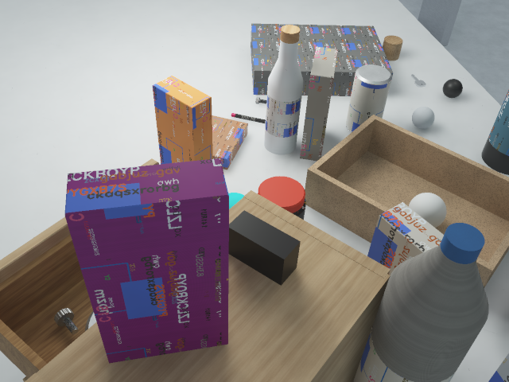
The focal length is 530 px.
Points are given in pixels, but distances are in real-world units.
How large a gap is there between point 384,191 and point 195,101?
0.360 metres

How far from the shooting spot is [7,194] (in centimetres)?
87.1

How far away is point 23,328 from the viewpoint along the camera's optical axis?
56.2cm

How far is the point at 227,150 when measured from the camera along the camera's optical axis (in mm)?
934

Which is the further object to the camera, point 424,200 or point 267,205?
point 424,200

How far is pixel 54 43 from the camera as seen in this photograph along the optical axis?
123.5cm

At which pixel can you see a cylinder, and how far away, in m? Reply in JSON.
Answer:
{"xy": [392, 47], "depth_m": 1.212}

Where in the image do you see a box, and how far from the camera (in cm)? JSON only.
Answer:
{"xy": [318, 103], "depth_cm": 87.9}

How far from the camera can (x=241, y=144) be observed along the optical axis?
0.986 metres

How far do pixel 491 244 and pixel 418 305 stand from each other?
0.448 meters

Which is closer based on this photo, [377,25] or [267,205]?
[267,205]

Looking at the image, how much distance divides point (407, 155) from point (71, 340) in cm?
63.3

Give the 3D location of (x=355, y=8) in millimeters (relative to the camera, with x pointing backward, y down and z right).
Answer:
(-1434, -493, 274)

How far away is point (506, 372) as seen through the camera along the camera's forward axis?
58.7 centimetres

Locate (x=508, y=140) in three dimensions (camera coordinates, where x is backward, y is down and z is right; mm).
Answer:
(-916, -87, 438)

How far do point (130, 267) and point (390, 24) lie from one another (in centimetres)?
120.8

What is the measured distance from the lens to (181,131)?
81.4cm

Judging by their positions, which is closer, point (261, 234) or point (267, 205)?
point (261, 234)

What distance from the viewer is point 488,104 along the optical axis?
1.119m
